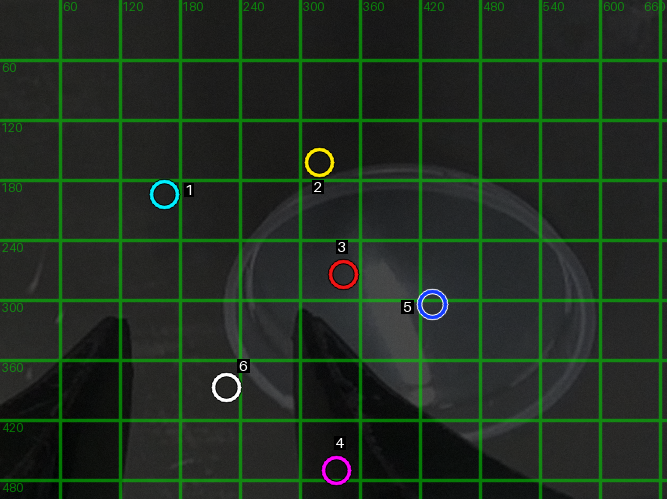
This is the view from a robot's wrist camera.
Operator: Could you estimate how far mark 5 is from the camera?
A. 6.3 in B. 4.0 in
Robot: A
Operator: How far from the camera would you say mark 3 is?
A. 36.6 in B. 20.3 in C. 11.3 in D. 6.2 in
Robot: D
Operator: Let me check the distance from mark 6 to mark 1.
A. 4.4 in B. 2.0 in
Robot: B
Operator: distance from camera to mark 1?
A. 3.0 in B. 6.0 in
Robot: B
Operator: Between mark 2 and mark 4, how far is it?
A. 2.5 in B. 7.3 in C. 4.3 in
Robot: A
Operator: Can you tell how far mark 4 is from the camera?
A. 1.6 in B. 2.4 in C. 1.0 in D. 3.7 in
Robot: D
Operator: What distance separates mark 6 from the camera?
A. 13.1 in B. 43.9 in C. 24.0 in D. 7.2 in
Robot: D
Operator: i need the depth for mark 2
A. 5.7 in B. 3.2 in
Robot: A
